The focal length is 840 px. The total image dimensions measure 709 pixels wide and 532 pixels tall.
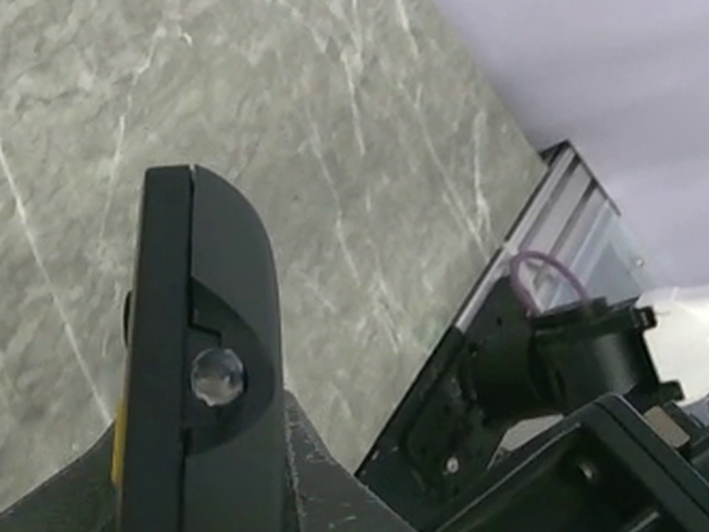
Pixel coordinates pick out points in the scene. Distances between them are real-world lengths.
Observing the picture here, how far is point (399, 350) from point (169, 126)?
8.77 inches

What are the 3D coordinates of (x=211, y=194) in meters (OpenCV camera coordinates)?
(-0.014, -0.007, 0.080)

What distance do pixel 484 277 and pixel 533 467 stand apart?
0.512 m

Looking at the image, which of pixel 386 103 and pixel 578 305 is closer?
pixel 578 305

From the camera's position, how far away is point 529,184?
0.768m

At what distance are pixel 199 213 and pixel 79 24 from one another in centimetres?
46.4

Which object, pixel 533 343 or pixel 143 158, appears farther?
pixel 533 343

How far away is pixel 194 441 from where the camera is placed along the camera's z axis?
7.1cm

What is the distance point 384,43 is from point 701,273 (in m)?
0.394

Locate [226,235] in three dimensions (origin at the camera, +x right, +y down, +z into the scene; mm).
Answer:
(-12, -3, 79)

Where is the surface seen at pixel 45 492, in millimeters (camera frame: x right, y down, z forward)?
(-35, 26, 90)

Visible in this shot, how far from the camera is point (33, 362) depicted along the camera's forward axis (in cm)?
41.4

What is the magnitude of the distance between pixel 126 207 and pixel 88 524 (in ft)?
1.364

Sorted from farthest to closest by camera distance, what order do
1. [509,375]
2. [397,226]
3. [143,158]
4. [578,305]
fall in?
[397,226] > [509,375] > [578,305] > [143,158]

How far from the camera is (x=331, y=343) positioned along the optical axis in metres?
0.556

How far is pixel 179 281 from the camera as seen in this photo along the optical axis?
7.5 centimetres

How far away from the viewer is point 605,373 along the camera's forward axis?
1.716 feet

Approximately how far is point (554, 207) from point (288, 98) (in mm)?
298

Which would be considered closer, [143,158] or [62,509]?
[62,509]

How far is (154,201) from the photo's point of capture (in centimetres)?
7.9

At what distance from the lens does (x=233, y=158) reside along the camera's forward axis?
54.4cm

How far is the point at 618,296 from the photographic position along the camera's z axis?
31.98 inches

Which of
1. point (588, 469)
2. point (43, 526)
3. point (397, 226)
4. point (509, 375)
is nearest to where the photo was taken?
point (43, 526)
